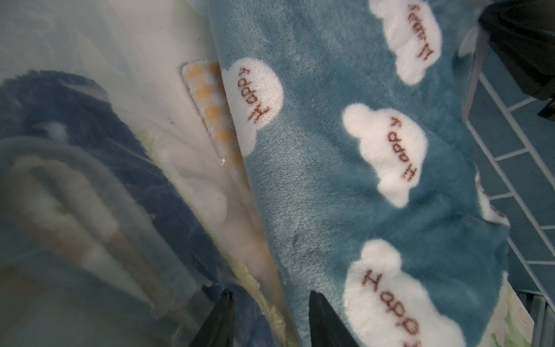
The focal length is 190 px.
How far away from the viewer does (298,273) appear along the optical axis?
118 mm

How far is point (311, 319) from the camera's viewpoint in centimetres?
8.8

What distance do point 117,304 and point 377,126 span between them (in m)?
0.179

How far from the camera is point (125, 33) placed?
0.188 meters

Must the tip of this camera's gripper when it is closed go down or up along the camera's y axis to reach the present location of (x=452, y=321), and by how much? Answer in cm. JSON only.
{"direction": "down", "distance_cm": 2.8}

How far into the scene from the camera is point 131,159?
11.3 centimetres

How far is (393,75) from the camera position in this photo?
0.517ft

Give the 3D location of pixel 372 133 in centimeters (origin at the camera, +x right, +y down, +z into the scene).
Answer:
(7.5, -3.6, 14.4)

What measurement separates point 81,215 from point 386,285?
16.4 cm

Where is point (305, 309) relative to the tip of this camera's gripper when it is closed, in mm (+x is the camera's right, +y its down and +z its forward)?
(20, 18, 20)

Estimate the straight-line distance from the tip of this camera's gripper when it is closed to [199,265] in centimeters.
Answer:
4.3

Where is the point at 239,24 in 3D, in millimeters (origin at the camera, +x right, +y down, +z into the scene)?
(-24, -114, 148)

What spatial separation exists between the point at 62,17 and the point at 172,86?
0.100 metres

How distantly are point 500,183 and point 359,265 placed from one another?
39.0cm

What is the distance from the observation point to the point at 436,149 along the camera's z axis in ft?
0.513

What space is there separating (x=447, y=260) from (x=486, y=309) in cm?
3.4

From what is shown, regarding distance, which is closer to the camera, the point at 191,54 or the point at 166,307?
the point at 166,307

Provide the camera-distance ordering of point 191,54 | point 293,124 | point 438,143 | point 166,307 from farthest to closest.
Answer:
point 191,54 > point 438,143 > point 293,124 > point 166,307

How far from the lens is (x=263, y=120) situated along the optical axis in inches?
5.38

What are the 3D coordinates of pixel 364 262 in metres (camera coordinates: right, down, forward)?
(0.058, 0.046, 0.122)

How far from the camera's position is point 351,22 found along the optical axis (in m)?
0.154

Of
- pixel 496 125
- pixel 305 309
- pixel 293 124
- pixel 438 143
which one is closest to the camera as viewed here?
pixel 305 309

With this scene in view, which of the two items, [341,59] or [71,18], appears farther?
[71,18]

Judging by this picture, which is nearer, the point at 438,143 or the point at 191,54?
the point at 438,143

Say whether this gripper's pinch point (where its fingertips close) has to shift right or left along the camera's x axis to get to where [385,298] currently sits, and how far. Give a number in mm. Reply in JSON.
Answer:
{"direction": "right", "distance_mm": 67}

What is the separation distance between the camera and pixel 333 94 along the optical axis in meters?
0.143
